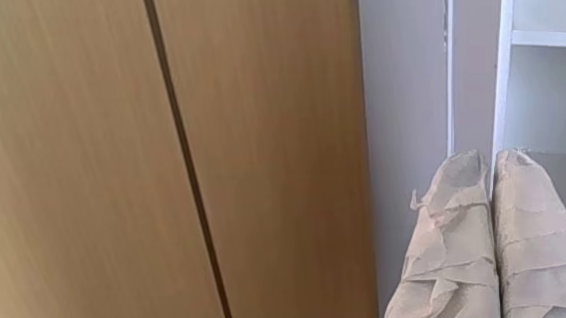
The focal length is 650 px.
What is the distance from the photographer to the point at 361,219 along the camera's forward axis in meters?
0.638

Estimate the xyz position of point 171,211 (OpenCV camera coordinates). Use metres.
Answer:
(-0.107, 0.054, 0.687)

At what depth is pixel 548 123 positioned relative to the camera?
1298 mm

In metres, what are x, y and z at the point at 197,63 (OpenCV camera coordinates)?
(-0.069, -0.080, 0.593)

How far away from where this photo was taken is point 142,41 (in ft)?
1.946

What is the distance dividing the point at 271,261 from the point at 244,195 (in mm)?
83

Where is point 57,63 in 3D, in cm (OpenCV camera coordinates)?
(-18.9, -8.1, 62.7)

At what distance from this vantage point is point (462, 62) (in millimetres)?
677

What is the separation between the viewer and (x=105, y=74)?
2.035 ft

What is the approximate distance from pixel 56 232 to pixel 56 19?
241 millimetres

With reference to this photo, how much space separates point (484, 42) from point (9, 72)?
0.444 m

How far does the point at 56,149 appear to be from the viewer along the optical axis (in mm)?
679

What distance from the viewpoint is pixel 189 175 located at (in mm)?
657

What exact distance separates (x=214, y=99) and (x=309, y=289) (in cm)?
23.0

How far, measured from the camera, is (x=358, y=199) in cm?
62.6

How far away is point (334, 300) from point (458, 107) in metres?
0.251

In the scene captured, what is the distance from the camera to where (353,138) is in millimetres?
591

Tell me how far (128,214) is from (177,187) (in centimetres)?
6.9
